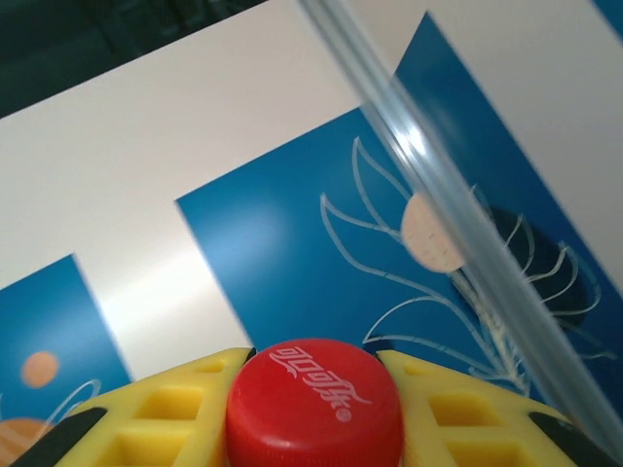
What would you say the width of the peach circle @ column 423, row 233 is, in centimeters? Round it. 5
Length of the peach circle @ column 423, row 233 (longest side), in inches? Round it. 4
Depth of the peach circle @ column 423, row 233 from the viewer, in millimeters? 446
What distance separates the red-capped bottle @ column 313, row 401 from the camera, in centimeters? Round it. 7
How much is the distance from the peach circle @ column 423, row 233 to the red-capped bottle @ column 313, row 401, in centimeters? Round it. 40
